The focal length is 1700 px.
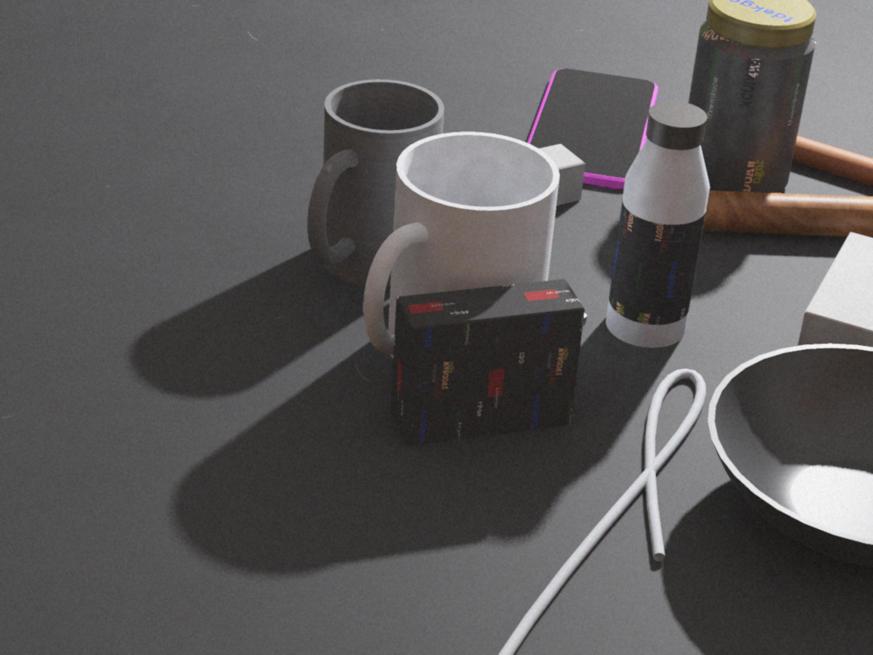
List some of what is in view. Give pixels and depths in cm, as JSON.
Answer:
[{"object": "phone", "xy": [596, 121], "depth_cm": 113.6}, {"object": "mug", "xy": [364, 169], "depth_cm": 92.4}]

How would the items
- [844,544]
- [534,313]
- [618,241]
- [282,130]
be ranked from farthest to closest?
[282,130] > [618,241] > [534,313] > [844,544]

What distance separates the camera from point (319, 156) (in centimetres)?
109.0

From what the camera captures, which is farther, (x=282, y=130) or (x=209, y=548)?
(x=282, y=130)

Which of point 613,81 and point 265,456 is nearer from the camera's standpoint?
point 265,456

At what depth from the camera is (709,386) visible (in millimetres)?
902

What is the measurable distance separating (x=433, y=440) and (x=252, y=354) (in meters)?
0.119

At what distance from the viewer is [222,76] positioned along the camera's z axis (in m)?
1.180

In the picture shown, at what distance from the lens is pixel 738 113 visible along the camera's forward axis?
1.033 meters

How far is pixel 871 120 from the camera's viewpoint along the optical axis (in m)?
1.182

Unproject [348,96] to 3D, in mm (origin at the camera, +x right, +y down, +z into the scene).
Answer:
(-50, -130, 958)

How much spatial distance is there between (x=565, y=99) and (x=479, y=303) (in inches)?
14.73

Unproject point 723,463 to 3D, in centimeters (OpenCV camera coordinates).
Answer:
(13.2, 6.3, 78.1)

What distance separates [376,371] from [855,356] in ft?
0.809

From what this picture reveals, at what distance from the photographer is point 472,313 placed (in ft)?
2.678

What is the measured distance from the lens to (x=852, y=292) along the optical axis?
3.101 feet

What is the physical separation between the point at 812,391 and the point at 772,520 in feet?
0.382

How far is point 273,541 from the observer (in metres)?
0.778
